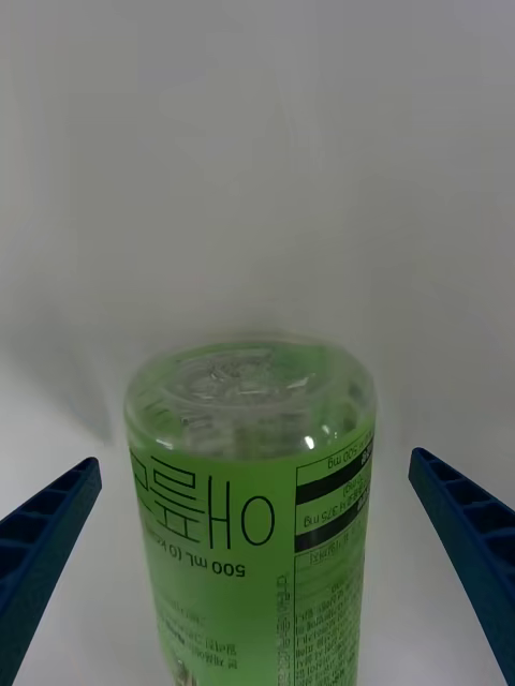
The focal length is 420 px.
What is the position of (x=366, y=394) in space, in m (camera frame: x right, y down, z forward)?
(0.038, 0.016, 0.142)

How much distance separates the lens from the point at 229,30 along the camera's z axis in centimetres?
11.2

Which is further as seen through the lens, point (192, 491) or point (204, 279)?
point (204, 279)

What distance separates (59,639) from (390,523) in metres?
0.156

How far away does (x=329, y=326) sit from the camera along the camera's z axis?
0.136m

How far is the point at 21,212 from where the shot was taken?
130mm

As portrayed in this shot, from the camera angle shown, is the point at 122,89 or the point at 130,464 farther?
the point at 130,464

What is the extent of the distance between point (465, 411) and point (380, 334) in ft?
0.134

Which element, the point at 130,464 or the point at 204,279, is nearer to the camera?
the point at 204,279

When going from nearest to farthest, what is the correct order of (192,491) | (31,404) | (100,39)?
(192,491)
(100,39)
(31,404)

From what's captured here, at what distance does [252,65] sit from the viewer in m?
0.114

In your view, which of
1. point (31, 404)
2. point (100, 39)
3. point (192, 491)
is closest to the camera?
point (192, 491)

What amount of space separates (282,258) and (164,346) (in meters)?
0.049

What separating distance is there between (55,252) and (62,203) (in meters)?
0.016

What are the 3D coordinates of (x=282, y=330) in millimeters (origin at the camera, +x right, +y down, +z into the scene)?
(10, -5, 138)

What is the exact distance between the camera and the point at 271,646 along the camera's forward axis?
0.316 ft

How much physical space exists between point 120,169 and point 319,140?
59mm

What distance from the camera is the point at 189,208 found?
0.417 ft

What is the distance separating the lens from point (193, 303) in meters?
0.136

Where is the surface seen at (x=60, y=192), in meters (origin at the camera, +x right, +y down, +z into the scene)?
(-0.059, -0.047, 0.128)

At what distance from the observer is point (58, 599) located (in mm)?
181

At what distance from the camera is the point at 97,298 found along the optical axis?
0.137m

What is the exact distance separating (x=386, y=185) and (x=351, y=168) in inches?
0.45
